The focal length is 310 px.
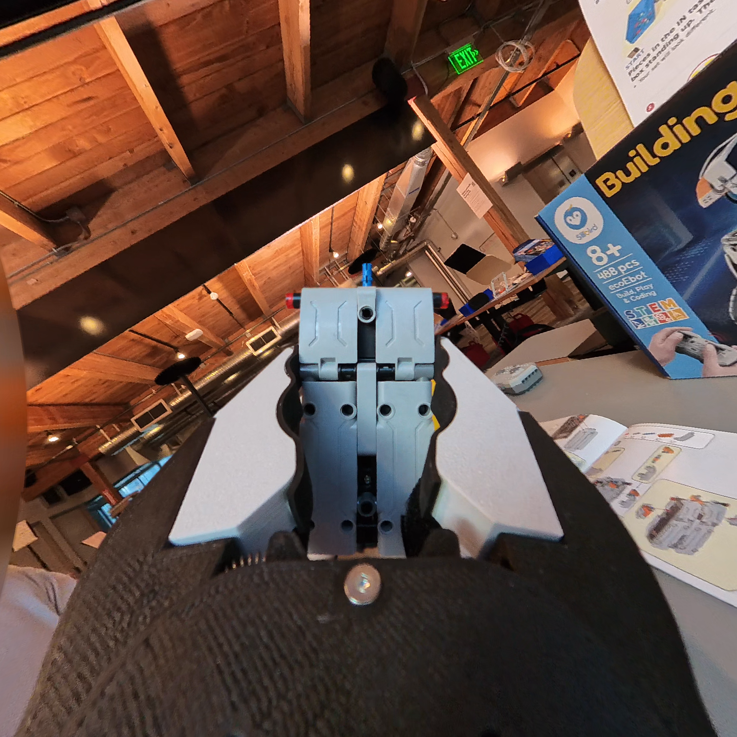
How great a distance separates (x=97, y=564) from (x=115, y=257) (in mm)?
3536

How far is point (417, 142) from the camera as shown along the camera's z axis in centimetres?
326.5

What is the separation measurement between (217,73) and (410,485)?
3.52 m

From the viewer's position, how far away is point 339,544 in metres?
0.13

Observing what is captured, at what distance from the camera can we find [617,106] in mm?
322

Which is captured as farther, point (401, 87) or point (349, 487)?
point (401, 87)

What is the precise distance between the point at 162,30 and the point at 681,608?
10.920ft

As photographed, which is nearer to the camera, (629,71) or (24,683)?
(24,683)

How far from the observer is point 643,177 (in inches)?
9.15

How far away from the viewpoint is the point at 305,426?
0.13 metres

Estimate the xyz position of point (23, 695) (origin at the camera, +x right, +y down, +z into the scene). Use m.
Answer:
(-0.270, 0.256, 0.242)

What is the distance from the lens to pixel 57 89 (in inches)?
76.35

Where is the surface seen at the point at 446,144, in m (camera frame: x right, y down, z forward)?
(0.830, -2.388, 3.303)

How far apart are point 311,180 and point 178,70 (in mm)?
1174

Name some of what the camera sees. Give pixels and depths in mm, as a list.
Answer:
- blue kit box (658, 259): 260 mm
- grey brick-built model (339, 438): 126 mm

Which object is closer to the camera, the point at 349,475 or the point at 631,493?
the point at 349,475

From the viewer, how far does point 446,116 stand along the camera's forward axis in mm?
4559

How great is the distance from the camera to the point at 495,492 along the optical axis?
0.07 m
